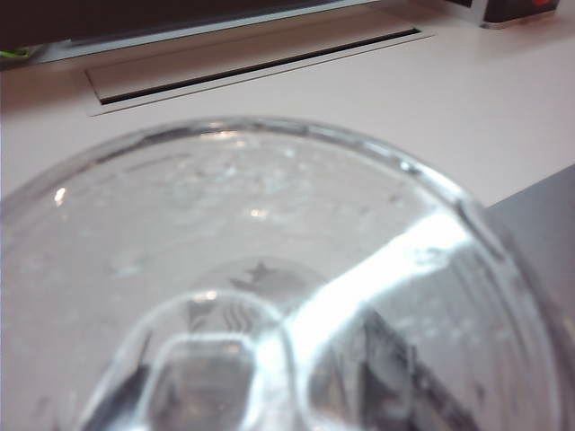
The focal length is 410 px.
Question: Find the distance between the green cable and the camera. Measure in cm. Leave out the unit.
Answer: 42.8

